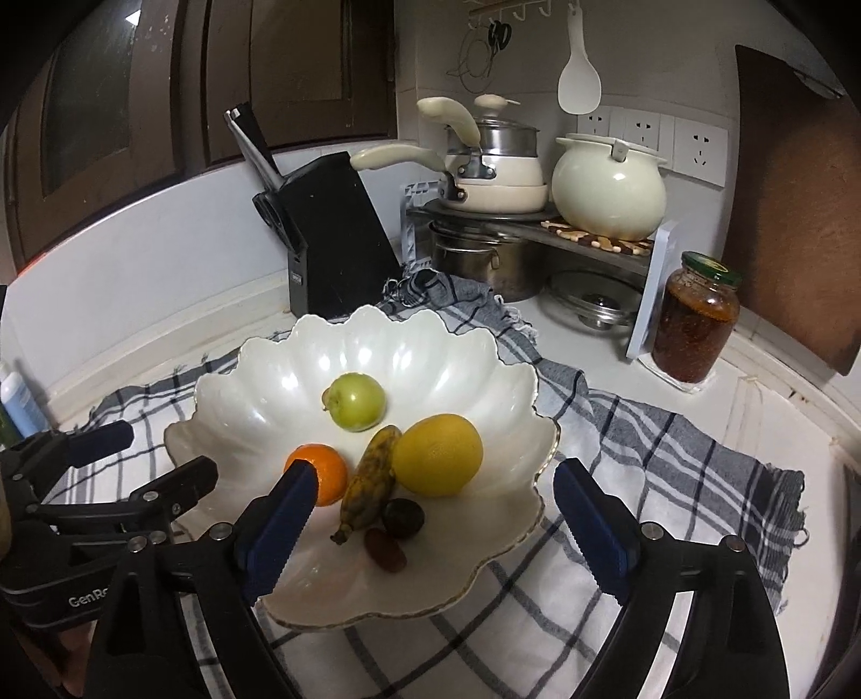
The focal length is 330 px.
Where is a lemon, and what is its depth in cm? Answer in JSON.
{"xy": [437, 455], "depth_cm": 19.8}
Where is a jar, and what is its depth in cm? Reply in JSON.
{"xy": [698, 319], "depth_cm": 27.7}
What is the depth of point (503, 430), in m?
0.244
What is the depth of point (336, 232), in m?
0.386
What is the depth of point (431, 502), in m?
0.217
